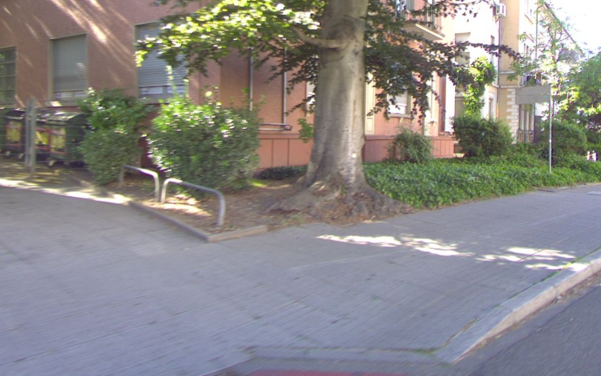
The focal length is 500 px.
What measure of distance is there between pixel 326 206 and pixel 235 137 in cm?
186

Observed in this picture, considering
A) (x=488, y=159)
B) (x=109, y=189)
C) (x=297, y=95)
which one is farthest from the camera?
(x=488, y=159)

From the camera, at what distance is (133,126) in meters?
11.5

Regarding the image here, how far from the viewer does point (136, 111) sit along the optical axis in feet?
36.1

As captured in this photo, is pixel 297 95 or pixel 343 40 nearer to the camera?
pixel 343 40

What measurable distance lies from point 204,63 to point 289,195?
185 inches

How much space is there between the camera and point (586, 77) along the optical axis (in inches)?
1063

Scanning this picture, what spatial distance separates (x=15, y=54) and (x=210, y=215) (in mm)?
12622

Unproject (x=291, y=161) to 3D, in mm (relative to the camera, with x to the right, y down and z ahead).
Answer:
(-250, -700, 13430)

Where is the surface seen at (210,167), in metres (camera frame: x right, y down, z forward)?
(-1.45, -0.32, 8.06)

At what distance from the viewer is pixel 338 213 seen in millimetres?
8285

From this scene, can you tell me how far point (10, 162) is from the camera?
13547 mm

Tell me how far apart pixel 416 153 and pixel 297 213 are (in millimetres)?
7117

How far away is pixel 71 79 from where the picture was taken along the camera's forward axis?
14700mm

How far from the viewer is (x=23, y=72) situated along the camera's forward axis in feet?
52.4

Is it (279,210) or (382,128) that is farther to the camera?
(382,128)

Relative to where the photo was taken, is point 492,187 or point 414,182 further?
point 492,187

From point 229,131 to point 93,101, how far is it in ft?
14.7

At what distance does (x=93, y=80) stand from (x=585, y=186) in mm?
14591

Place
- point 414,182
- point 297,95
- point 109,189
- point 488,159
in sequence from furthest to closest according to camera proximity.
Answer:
point 488,159 > point 297,95 > point 414,182 > point 109,189

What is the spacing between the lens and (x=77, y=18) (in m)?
14.1

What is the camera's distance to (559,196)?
1199 cm

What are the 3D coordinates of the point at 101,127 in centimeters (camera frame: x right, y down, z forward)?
(-428, -126, 1076)
